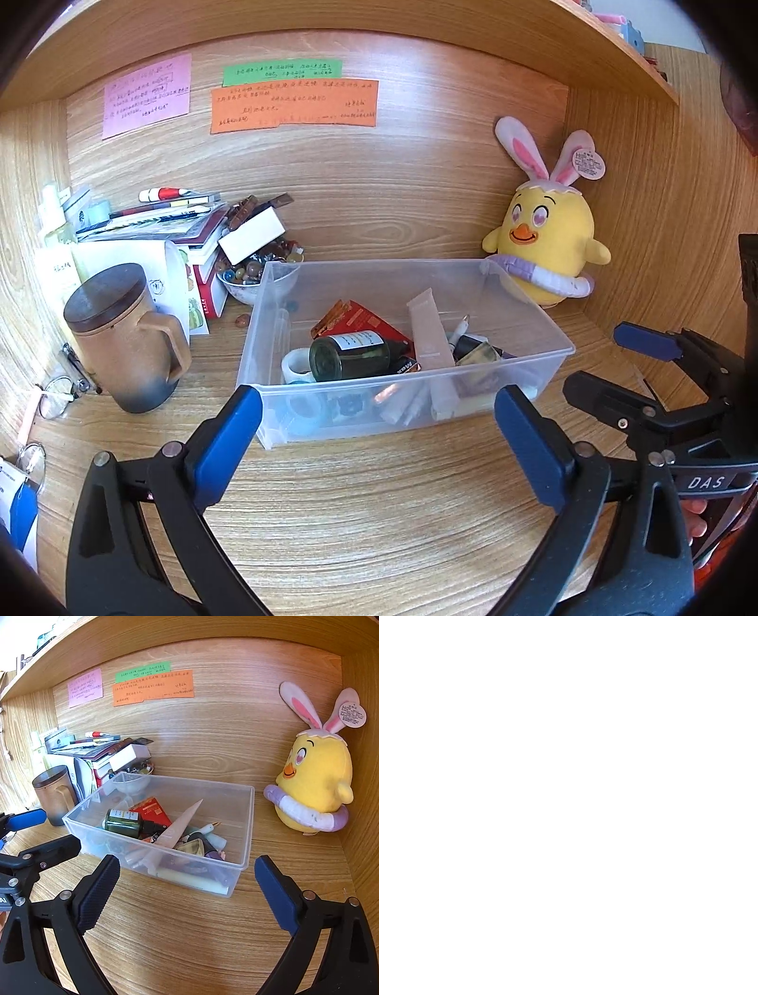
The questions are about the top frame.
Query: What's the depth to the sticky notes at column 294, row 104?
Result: 0.279 metres
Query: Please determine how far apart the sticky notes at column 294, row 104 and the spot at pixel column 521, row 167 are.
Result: 0.334 metres
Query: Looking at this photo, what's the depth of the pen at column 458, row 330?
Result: 0.288 metres
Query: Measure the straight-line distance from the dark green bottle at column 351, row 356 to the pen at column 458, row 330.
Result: 0.131 metres
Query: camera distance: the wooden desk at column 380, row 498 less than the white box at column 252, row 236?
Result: yes
